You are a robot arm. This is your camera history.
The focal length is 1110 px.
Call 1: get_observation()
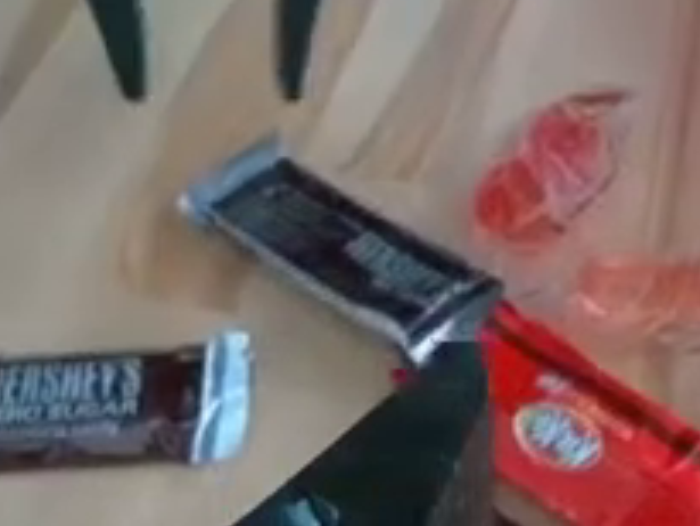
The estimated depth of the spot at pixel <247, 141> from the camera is 31 cm.
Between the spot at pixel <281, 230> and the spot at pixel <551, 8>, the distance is 12 cm.
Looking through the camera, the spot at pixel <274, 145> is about 30 cm away.
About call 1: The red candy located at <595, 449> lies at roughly 22 cm from the camera.
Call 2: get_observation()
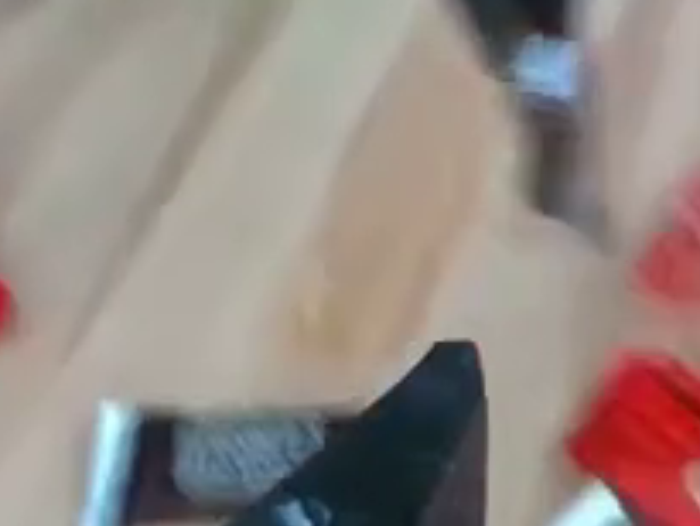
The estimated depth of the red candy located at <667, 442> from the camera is 24 cm.
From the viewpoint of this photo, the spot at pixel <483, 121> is 34 cm away.
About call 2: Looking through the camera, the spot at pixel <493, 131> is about 33 cm away.
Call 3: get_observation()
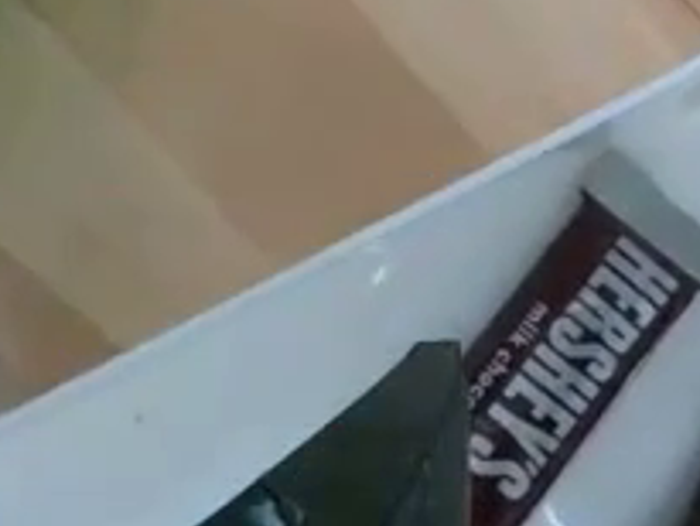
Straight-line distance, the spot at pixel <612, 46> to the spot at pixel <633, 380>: 7 cm.
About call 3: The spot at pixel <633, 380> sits 20 cm from the camera.
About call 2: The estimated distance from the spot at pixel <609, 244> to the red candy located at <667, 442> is 7 cm.
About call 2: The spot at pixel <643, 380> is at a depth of 25 cm.
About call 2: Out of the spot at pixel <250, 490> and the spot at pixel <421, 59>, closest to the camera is the spot at pixel <250, 490>.
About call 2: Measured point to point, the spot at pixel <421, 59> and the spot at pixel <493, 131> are 4 cm apart.
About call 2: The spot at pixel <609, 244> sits 29 cm from the camera.
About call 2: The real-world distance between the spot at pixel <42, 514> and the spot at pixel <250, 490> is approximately 5 cm.
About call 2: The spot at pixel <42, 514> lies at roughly 27 cm from the camera.
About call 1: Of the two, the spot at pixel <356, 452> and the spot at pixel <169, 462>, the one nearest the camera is the spot at pixel <356, 452>.
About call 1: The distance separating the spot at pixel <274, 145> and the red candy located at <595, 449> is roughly 13 cm.
